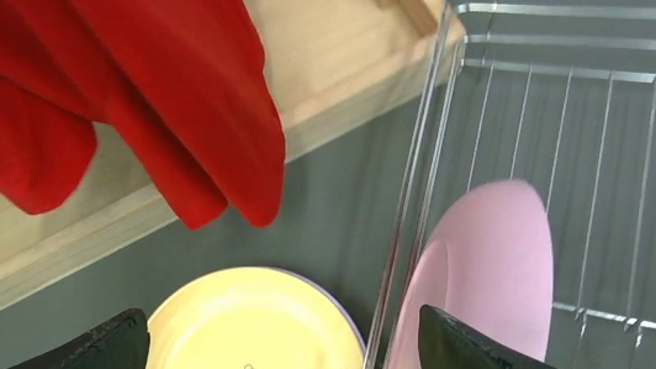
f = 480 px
left or right to line up w/ the dish rack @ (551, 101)?
Right
Check the distance from my fingertips to the red garment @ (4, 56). Measure in cm. Round it.
17 centimeters
